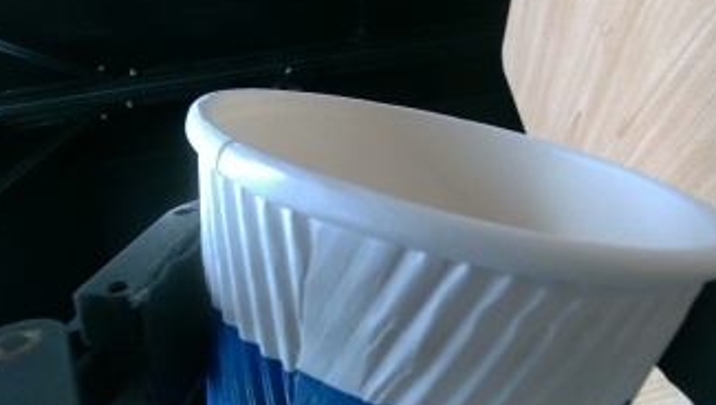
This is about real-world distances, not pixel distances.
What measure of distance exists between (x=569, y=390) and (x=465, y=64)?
145.2cm

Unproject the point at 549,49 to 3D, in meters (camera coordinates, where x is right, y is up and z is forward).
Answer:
(0.179, 0.143, 0.434)

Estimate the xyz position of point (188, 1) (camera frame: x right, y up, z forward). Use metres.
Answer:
(-0.443, 0.530, 1.269)

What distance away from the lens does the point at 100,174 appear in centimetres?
143.3

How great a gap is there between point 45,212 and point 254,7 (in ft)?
2.746

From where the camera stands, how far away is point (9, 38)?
1297 millimetres

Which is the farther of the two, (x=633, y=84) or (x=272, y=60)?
(x=272, y=60)

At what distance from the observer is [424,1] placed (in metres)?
1.317

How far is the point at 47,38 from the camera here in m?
1.307

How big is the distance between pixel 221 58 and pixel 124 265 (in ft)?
4.738

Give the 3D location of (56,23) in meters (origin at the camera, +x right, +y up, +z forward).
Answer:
(-0.783, 0.468, 1.276)

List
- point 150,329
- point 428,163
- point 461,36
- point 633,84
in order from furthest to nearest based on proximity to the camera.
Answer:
point 461,36
point 633,84
point 428,163
point 150,329

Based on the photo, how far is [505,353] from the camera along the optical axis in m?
0.051

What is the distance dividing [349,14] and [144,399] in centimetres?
139.3

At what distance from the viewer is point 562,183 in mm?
97

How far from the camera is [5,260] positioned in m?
1.384

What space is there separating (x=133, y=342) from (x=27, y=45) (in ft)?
5.177

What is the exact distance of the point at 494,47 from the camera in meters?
1.363

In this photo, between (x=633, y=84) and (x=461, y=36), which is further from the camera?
(x=461, y=36)

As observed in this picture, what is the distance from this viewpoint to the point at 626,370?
59 mm

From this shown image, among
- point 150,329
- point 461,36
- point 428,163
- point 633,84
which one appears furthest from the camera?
point 461,36

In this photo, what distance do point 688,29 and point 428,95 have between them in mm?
1161
